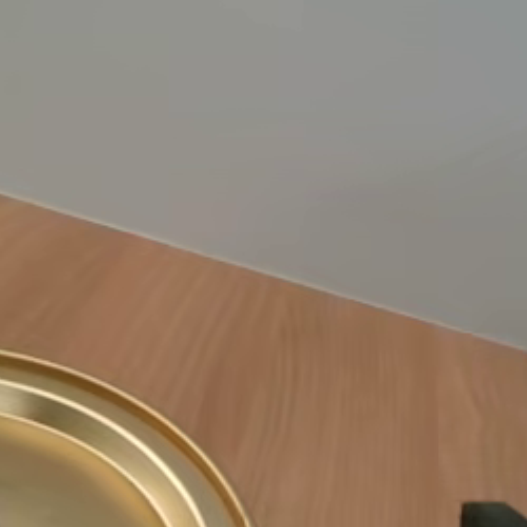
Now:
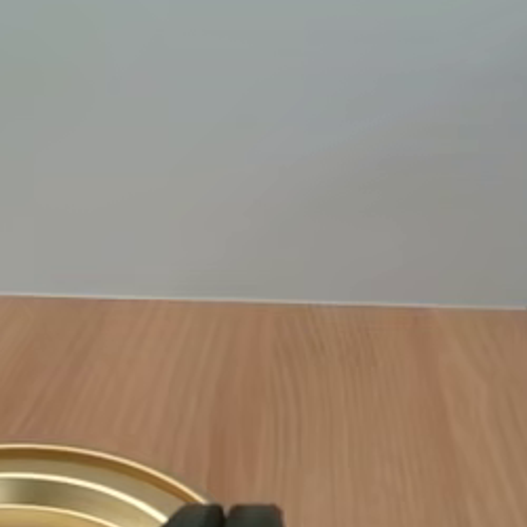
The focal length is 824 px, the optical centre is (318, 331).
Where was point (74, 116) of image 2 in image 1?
[147, 47]
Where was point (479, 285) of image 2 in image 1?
[493, 318]
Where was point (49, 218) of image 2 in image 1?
[93, 139]
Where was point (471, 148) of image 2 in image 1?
[524, 184]
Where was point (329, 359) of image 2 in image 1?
[334, 351]
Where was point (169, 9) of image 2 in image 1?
out of view
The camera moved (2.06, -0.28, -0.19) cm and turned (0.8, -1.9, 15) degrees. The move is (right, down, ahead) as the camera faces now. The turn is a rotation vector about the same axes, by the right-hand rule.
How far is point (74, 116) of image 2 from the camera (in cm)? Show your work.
In image 1: (147, 47)
Lens distortion: small
Without the rotation = (147, 47) rotated by (-0.8, 1.9, -15) degrees = (110, 111)
Shift in x = 110 − 74 = 36 px
Pixels from centre = 110 − 318 = -208 px
Depth = (focal length × move right − pixels from centre × move ahead) / shift = (824 × 2.06 − (-208) × (-0.19)) / 36 = (1697.44 − 39.52) / 36 = 1657.92 / 36 = 46.1 cm
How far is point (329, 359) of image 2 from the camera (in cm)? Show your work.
In image 1: (334, 351)
Lens distortion: small
Without the rotation = (334, 351) rotated by (-0.8, 1.9, -15) degrees = (367, 354)
Shift in x = 367 − 329 = 38 px
Pixels from centre = 367 − 318 = 49 px
Depth = (focal length × move right − pixels from centre × move ahead) / shift = (824 × 2.06 − 49 × (-0.19)) / 38 = (1697.44 − (-9.31)) / 38 = 1706.75 / 38 = 44.9 cm
